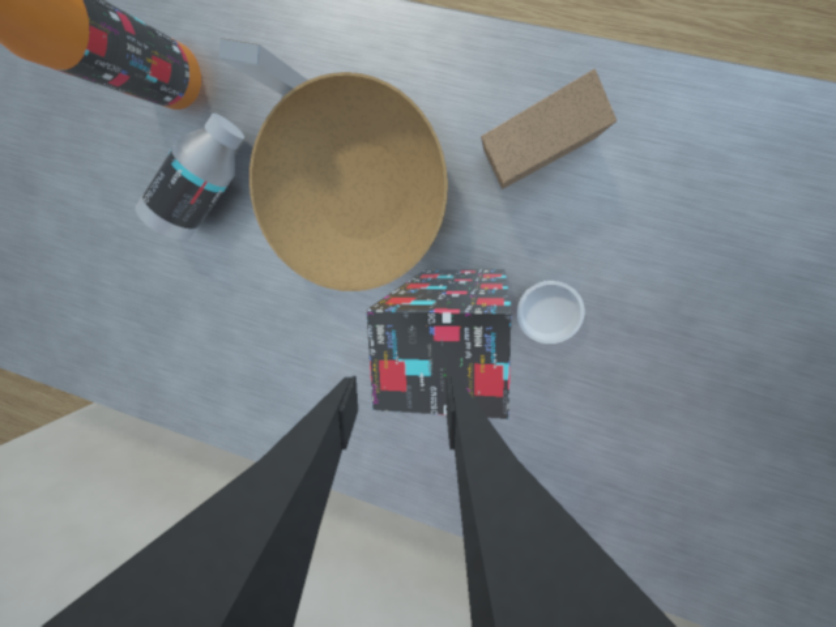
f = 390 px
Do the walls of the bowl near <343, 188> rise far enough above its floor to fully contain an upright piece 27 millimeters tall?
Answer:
yes
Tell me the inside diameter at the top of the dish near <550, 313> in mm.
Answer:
52 millimeters
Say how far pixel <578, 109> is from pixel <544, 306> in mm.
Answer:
163 millimeters
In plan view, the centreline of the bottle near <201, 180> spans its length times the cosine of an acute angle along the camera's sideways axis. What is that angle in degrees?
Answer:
46 degrees
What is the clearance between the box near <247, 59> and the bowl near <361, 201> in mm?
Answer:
7 millimeters
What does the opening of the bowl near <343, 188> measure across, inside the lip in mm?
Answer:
172 millimeters
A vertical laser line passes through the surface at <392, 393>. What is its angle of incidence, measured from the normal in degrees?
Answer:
0 degrees
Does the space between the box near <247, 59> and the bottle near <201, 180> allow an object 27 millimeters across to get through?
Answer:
yes
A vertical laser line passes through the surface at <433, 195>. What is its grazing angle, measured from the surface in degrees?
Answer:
48 degrees
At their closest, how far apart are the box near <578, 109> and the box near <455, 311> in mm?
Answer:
71 millimeters
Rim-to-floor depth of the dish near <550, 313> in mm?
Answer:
13 millimeters
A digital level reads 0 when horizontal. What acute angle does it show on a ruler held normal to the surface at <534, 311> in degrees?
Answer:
90 degrees
